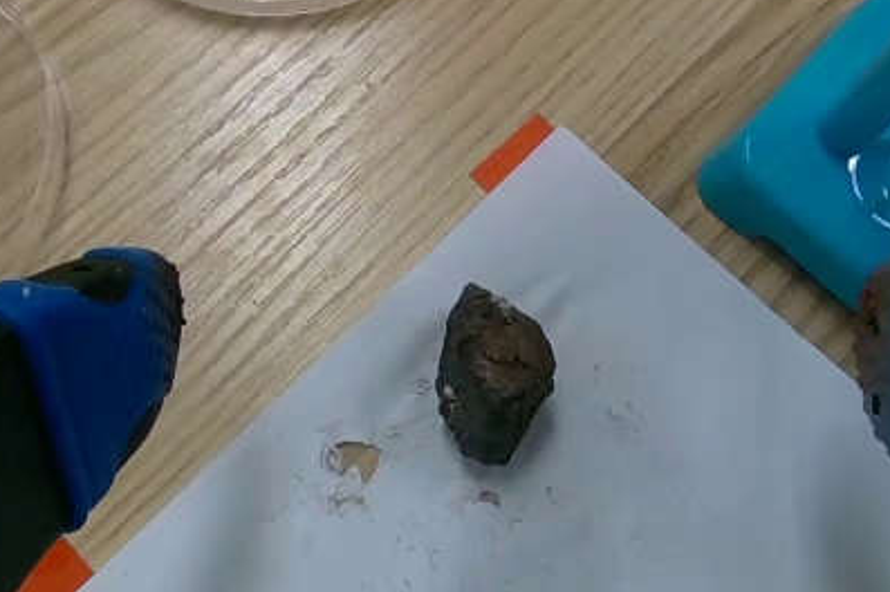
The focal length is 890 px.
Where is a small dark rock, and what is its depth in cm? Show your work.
Pixel: (494, 366)
Edges: (452, 432), (523, 315)
Size in the image = sqrt((523 - 452)^2 + (432 - 315)^2) = 137 px
Actual size: about 2.3 cm
Distance from the camera = focal length * actual size / size in the image = 890 * 2.3 / 137 = 14.9 cm
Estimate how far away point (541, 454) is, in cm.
15.4
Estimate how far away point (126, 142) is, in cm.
17.0
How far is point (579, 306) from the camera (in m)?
0.161
